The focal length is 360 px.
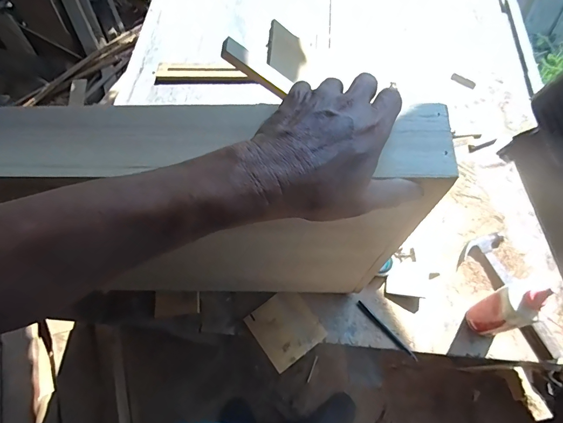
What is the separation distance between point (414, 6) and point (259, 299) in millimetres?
1101

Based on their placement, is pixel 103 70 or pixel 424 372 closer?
pixel 424 372

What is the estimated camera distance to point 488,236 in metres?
0.775

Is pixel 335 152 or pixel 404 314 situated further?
pixel 404 314

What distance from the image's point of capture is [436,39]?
1169 millimetres

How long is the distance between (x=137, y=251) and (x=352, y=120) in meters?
0.165

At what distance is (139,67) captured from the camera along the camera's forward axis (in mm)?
1081

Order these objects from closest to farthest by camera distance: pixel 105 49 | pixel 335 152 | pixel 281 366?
pixel 335 152 < pixel 281 366 < pixel 105 49

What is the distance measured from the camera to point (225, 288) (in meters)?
0.745

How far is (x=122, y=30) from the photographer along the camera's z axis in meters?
1.948

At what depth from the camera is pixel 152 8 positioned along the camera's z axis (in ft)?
4.007

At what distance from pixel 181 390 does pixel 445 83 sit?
1.251 meters

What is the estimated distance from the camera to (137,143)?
1.023ft

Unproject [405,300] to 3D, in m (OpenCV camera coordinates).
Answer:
(0.256, 0.184, 0.743)

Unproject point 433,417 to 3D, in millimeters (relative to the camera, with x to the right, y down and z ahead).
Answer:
(489, 660, 1154)

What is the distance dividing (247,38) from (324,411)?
1204 millimetres

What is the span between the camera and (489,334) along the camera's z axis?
68.5cm

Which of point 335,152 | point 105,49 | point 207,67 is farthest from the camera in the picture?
point 105,49

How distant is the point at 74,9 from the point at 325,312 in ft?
6.934

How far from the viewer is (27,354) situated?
1.172m

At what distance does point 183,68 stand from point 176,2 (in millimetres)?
299

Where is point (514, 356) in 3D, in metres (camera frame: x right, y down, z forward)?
(0.444, 0.275, 0.684)

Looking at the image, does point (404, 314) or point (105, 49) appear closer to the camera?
point (404, 314)
